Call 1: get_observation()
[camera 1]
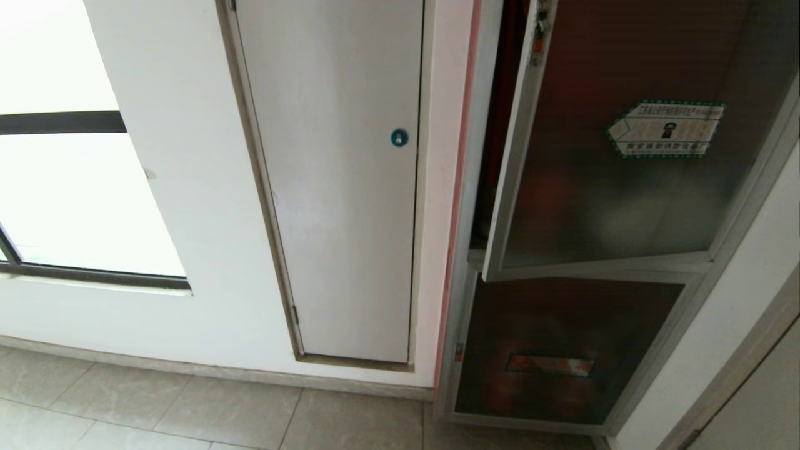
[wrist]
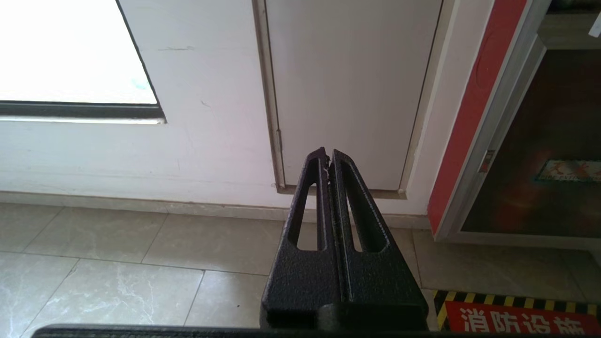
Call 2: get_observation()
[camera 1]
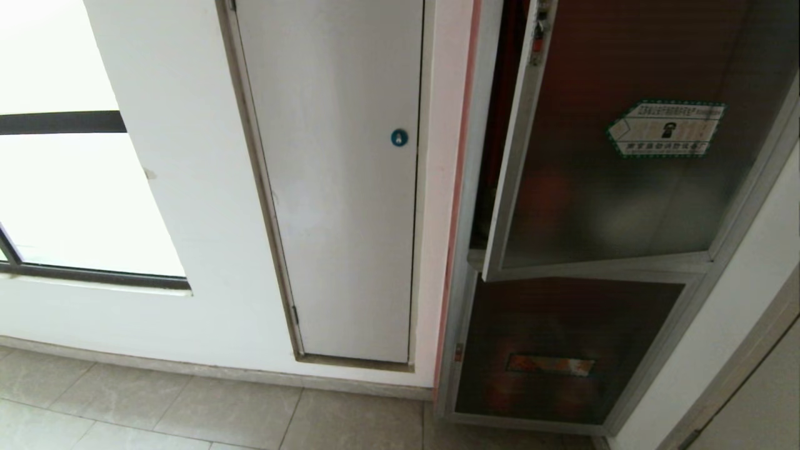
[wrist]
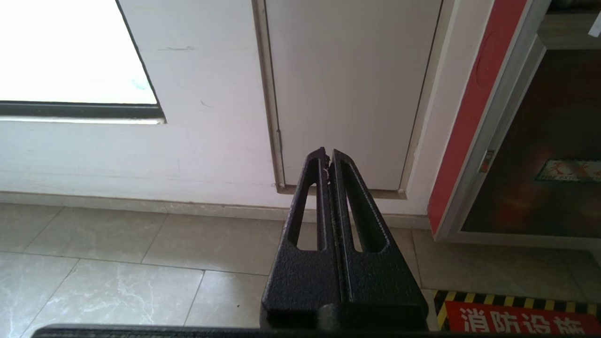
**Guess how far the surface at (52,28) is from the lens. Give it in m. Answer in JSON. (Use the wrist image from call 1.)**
{"value_m": 1.07}

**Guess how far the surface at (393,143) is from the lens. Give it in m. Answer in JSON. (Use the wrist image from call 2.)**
{"value_m": 1.17}

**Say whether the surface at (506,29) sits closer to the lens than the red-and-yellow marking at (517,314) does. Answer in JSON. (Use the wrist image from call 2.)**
{"value": true}

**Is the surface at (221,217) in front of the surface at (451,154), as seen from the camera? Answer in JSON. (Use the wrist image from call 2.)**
{"value": false}

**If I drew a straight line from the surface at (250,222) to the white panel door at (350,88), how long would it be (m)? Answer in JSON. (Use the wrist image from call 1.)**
{"value_m": 0.80}

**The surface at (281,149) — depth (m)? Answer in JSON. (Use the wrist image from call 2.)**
{"value_m": 1.25}

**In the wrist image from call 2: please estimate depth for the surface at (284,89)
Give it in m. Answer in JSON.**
{"value_m": 1.07}

